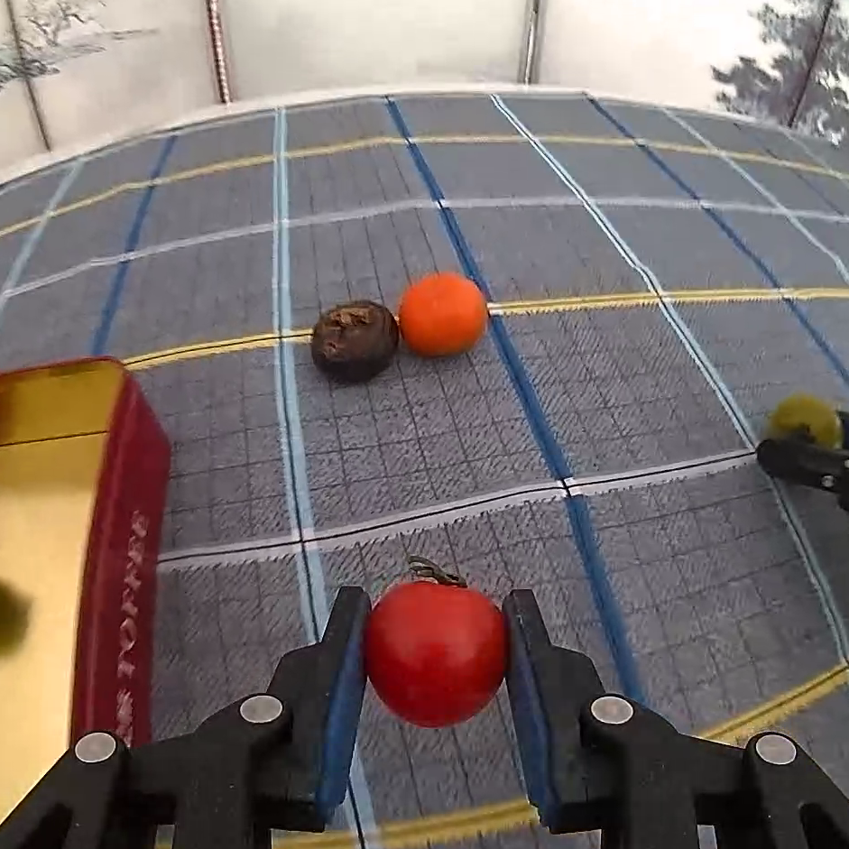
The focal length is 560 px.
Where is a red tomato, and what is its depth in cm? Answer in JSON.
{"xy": [432, 640], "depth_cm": 9.6}
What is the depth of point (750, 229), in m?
0.349
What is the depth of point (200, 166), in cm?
37.4
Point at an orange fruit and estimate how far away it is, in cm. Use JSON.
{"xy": [442, 310], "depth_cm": 23.4}
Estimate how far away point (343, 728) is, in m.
0.077
